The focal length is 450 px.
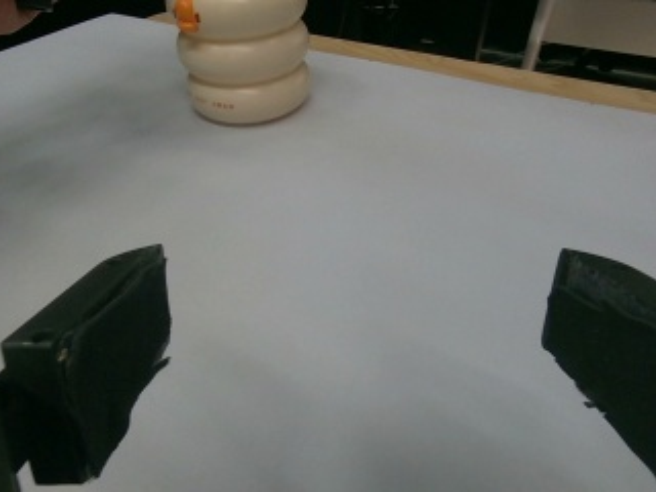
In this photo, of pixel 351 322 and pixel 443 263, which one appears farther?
pixel 443 263

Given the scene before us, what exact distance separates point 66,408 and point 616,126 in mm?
386

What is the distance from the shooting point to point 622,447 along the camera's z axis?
0.165m

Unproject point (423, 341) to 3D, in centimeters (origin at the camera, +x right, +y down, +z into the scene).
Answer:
(4.2, 4.2, 19.9)

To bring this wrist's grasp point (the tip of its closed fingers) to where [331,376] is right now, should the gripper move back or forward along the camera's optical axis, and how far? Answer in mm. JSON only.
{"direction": "forward", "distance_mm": 75}

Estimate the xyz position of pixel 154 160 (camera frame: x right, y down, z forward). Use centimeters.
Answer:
(-12.4, -6.1, 31.5)

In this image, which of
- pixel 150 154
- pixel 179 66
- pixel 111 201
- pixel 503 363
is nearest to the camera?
pixel 503 363

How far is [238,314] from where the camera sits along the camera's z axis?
21.2 centimetres

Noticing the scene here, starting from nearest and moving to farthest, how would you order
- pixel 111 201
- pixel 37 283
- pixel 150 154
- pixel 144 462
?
1. pixel 144 462
2. pixel 37 283
3. pixel 111 201
4. pixel 150 154

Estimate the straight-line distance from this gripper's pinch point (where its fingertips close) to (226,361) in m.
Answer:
0.104

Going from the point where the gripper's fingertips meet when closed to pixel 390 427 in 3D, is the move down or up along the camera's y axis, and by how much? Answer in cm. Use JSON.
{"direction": "down", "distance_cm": 6.3}

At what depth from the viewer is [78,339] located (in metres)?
0.061

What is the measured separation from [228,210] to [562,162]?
0.724 feet

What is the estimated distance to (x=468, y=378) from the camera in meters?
0.186

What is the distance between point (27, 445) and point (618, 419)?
0.304ft

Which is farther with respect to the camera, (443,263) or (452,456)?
(443,263)

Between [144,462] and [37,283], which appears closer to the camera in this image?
[144,462]

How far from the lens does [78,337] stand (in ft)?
0.199

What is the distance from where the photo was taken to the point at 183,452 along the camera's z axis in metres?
0.165

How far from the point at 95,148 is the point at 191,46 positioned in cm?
10.6

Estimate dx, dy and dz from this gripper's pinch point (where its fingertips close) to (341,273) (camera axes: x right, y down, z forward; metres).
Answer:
(0.002, 0.008, 0.118)

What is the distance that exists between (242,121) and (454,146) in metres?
0.158

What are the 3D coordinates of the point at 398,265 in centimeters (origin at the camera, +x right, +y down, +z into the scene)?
(3.7, 1.0, 23.4)

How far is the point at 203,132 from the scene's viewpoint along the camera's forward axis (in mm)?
343

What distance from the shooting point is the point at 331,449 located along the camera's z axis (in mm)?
165

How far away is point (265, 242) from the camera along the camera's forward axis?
0.815 feet
